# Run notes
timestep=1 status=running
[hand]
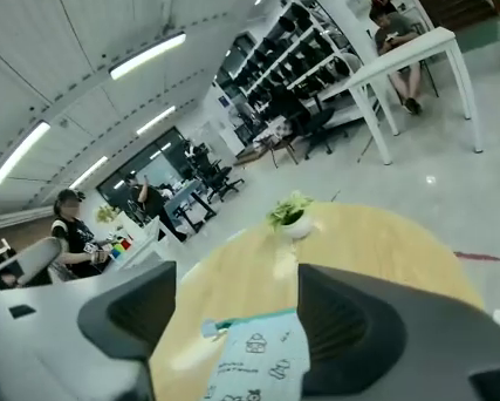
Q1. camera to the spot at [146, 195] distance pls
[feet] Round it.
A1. ~8 ft

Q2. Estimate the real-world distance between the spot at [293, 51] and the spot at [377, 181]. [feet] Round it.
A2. ~7 ft

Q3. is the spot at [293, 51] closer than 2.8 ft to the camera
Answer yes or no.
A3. no

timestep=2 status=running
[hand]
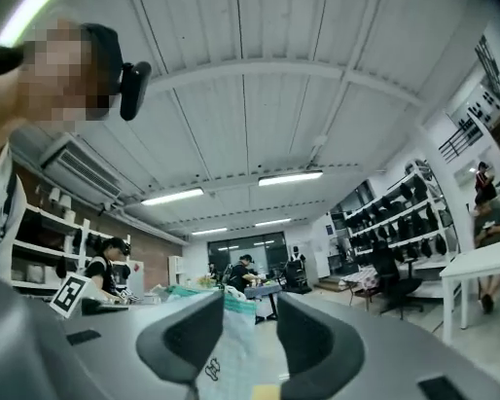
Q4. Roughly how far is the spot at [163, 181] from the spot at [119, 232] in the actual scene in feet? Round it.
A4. ~6 ft

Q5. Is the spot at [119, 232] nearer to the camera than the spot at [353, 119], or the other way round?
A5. the spot at [353, 119]

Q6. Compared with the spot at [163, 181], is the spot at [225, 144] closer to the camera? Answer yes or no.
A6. yes

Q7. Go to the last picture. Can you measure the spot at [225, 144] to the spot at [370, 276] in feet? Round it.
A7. ~10 ft

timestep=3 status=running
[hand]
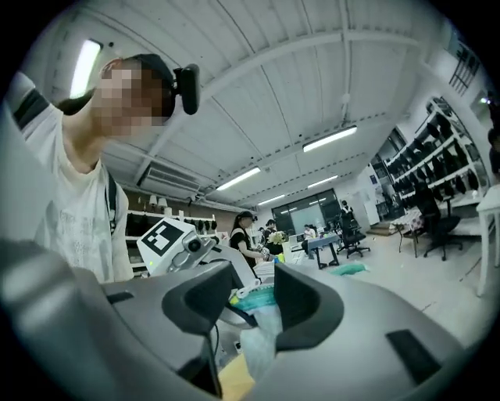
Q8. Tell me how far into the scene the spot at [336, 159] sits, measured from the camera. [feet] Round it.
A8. ~11 ft

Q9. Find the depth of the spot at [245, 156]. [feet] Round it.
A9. ~9 ft

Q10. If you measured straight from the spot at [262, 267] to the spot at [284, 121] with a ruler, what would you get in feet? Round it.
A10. ~8 ft

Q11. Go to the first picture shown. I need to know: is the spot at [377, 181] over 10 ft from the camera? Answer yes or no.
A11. no

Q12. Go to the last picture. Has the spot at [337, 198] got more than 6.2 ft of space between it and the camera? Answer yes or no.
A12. yes

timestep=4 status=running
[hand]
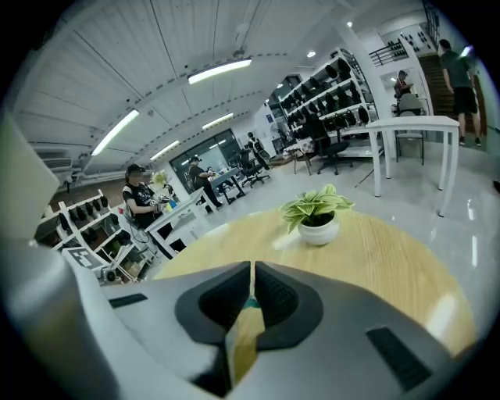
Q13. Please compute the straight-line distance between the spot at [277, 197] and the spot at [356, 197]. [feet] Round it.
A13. ~4 ft

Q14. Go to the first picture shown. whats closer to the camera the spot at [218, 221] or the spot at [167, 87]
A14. the spot at [218, 221]

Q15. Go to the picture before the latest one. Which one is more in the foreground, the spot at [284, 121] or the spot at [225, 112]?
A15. the spot at [225, 112]

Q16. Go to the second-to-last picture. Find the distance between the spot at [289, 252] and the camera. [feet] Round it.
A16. ~4 ft

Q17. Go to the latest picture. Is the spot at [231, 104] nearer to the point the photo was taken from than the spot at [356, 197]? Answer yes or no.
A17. no

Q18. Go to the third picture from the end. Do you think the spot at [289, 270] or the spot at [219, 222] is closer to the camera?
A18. the spot at [289, 270]

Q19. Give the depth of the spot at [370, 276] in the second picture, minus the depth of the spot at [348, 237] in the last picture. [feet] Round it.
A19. 5 ft

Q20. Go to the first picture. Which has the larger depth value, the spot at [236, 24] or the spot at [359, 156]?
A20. the spot at [236, 24]

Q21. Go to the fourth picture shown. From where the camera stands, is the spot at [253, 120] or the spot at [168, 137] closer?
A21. the spot at [168, 137]

